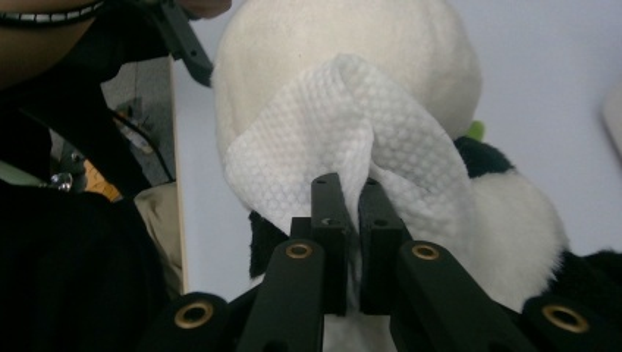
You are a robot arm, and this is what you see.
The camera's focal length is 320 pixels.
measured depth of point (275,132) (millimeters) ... 139
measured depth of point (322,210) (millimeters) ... 85
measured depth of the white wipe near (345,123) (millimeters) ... 110
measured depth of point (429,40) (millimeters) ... 133
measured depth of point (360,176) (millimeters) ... 98
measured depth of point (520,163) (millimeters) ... 246
